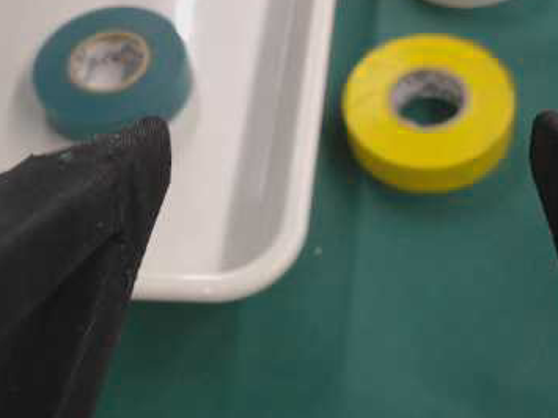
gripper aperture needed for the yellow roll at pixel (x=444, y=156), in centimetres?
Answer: 7.3
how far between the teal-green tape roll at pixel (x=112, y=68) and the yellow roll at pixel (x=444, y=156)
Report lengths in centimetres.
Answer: 16.3
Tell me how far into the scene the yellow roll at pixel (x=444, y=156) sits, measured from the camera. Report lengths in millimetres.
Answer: 415
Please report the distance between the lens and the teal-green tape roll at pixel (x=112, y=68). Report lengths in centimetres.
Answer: 46.9
